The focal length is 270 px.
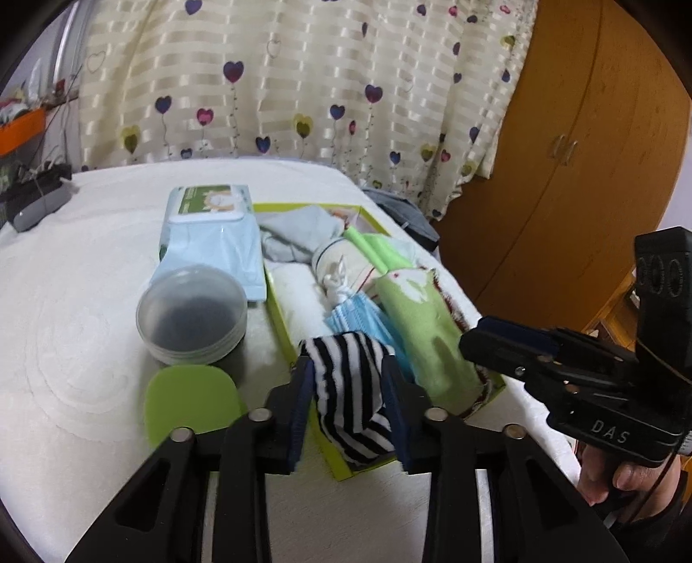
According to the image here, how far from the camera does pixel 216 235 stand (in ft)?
0.589

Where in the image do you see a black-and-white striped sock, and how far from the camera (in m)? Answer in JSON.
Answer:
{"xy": [346, 389], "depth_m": 0.136}

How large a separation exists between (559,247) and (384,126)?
700 millimetres

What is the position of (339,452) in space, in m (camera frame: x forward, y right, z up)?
(0.127, -0.003, -0.086)

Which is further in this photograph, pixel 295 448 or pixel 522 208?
pixel 522 208

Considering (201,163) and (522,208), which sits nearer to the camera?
(201,163)

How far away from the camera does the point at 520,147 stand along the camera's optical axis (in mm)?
699

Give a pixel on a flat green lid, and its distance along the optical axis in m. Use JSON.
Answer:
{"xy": [191, 398], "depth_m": 0.098}

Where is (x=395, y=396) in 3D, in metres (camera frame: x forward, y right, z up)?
(0.091, 0.018, -0.037)

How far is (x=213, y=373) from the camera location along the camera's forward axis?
11.1 centimetres

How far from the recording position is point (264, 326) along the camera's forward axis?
0.683 ft

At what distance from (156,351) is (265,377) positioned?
84mm

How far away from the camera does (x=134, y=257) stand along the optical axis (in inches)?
8.47

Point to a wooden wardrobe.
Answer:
(562, 174)

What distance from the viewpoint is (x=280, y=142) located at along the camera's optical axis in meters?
0.632

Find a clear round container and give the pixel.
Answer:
[193, 316]

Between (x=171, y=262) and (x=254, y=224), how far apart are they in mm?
74

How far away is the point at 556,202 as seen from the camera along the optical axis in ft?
2.077

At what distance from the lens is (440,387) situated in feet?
0.509

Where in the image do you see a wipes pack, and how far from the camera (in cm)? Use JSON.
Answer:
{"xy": [212, 225], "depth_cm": 17.9}

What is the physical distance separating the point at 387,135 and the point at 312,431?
0.873 meters

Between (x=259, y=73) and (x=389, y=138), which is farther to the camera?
(x=389, y=138)
